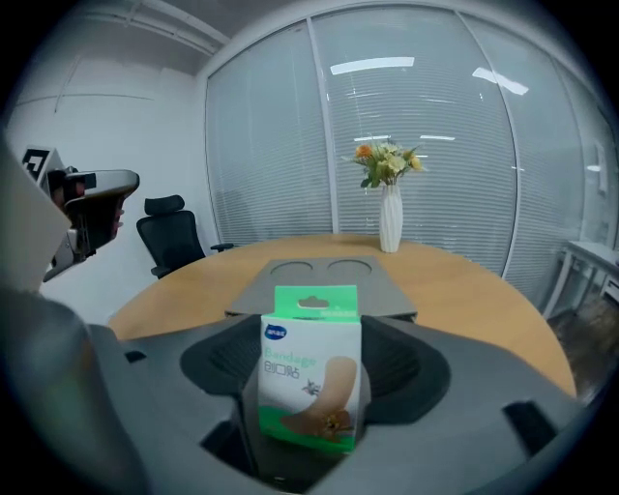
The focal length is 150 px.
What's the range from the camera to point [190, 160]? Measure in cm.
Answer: 107.5 centimeters or so.
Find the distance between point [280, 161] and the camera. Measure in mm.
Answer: It's roughly 792 millimeters from the lens.
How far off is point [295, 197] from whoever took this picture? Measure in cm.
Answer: 82.8 centimeters from the camera.
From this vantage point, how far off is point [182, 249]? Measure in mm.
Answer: Close to 1018 millimeters.
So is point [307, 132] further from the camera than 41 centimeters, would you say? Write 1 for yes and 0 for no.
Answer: 1
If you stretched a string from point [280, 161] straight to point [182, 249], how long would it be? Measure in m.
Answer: Estimated: 1.077 meters.
